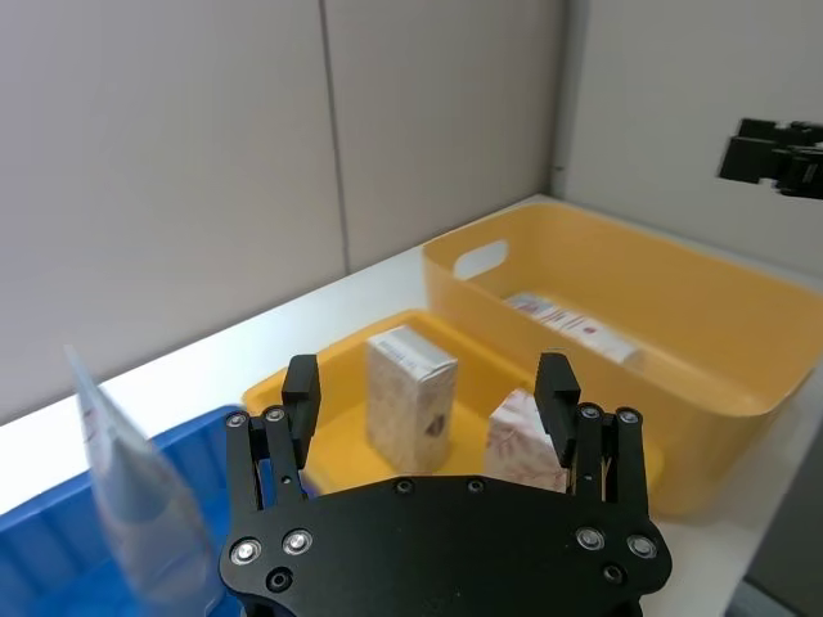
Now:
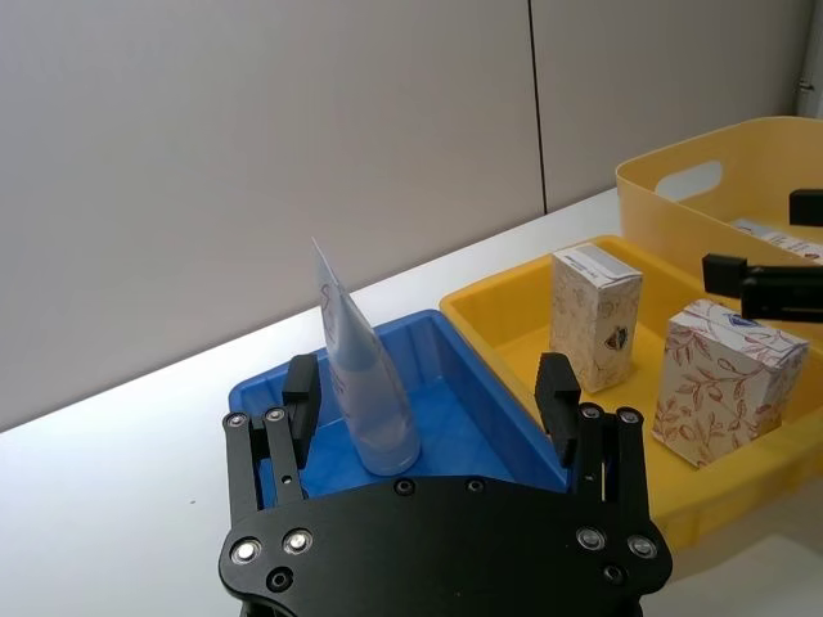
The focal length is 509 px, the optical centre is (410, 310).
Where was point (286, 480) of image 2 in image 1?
on the gripper
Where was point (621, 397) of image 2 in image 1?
hidden
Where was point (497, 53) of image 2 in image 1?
[297, 114]
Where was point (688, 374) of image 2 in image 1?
[510, 467]
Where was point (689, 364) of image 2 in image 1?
[511, 458]
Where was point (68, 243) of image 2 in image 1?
out of view
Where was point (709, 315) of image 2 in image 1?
[526, 409]
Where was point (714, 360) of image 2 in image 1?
[534, 455]
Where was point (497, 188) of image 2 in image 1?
[298, 251]
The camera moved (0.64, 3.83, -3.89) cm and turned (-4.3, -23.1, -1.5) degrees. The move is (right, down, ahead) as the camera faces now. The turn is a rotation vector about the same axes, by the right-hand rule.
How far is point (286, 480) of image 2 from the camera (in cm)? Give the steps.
Same point in image 1: it moves with the camera, so can't triangulate
Estimated depth: about 13.7 cm
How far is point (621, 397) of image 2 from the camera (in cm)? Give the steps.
Same point in image 1: hidden, so can't triangulate
Estimated depth: about 38.9 cm
